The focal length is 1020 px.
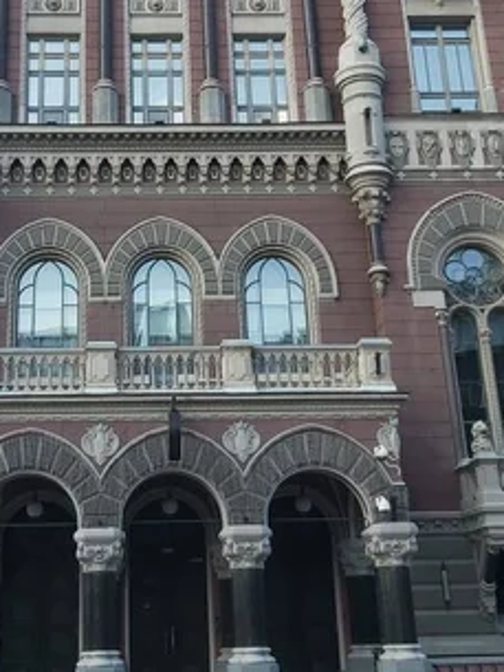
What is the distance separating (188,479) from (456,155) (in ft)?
37.3

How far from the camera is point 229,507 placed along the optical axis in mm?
21277

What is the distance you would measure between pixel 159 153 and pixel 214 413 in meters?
8.09

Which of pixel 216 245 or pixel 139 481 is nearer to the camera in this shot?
pixel 139 481

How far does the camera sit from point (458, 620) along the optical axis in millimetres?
24017

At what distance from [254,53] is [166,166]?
15.8 ft

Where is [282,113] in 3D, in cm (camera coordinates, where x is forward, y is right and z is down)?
(2820, 87, -619)

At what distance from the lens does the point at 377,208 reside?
26.2 meters

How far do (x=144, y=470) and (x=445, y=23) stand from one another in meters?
16.2

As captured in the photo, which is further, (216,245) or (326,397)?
(216,245)

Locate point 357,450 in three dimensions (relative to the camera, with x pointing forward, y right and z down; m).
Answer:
(21.89, 2.17, 2.36)

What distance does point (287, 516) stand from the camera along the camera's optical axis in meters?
24.8

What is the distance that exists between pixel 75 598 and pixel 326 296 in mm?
9570

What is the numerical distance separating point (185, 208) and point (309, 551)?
9065 mm

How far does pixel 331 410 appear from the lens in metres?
22.0

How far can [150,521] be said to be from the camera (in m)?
24.6

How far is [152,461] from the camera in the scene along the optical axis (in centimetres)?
2128

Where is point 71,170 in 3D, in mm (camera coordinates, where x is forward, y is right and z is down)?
(26049, -4687, -4288)

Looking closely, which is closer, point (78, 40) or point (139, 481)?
point (139, 481)

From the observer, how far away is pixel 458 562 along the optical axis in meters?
24.3

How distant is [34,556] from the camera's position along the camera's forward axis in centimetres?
2448
